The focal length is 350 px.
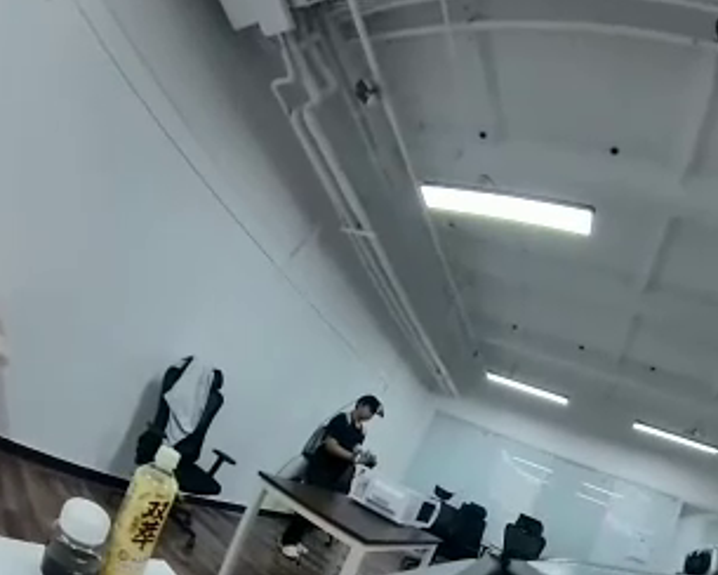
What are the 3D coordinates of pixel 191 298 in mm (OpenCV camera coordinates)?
(-1230, 37, 2776)

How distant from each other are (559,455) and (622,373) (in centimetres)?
157.2

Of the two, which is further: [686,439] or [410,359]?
[410,359]

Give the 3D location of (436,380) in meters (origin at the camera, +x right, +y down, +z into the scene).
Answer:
(1.216, 1.496, 5.648)

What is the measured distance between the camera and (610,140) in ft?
6.977

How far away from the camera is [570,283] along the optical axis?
136.75 inches

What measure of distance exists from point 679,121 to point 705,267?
1.391m

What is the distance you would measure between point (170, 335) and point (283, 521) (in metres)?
2.342

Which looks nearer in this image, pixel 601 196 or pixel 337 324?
pixel 601 196

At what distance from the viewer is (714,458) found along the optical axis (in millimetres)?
2966

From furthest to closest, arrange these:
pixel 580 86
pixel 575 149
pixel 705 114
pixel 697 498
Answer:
1. pixel 697 498
2. pixel 575 149
3. pixel 580 86
4. pixel 705 114

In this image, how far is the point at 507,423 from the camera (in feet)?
15.708

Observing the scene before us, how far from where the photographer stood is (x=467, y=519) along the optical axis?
3.702 m

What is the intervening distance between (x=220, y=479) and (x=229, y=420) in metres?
0.560

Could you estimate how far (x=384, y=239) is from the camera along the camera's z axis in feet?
13.213

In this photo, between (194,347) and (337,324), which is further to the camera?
(337,324)

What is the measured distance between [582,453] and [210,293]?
4951 mm

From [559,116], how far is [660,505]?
5.049 m

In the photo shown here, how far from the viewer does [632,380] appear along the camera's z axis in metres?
3.798

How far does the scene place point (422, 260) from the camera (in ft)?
15.087

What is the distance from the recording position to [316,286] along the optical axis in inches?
147.62

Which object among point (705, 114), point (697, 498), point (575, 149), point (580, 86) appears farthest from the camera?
point (697, 498)

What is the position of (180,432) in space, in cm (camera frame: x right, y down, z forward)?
(-132.9, 93.0, 248.5)
